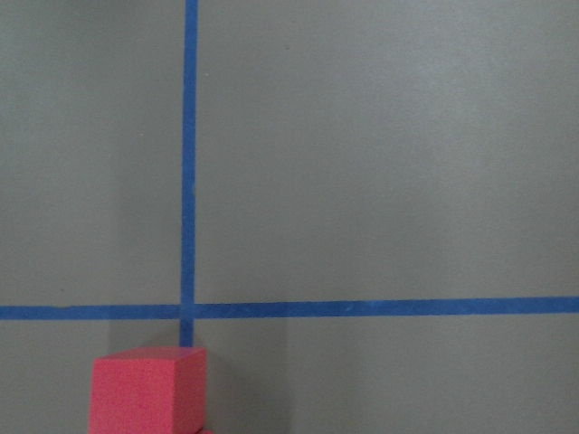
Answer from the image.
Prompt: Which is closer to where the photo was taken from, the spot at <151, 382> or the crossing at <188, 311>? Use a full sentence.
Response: In the depth comparison of the spot at <151, 382> and the crossing at <188, 311>, the closer one is the spot at <151, 382>.

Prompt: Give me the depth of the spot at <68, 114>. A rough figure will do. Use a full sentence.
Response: In camera coordinates, the spot at <68, 114> has a depth of 32cm.

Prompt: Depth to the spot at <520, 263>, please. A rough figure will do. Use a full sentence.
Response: From the viewpoint of this photo, the spot at <520, 263> is 26cm away.

